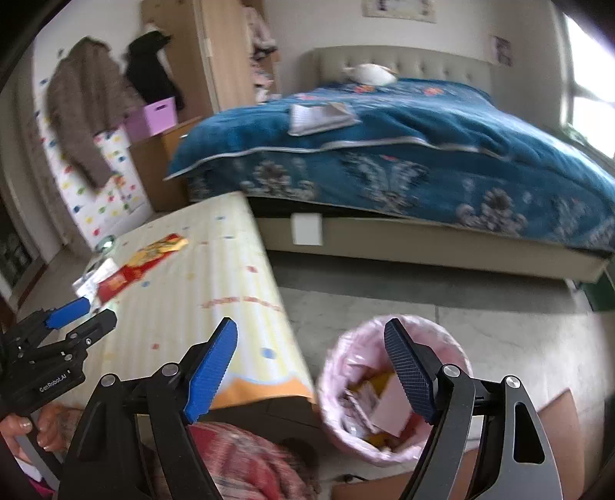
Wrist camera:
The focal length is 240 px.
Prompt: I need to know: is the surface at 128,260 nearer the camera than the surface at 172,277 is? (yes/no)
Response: No

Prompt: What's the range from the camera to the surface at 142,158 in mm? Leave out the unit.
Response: 1219

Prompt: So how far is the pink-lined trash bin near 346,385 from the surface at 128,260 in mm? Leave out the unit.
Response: 521

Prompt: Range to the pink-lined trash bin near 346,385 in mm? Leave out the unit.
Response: 429

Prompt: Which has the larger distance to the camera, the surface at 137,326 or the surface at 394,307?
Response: surface at 394,307

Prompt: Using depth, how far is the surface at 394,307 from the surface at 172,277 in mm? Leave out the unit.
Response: 649

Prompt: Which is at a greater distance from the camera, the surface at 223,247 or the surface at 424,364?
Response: surface at 223,247

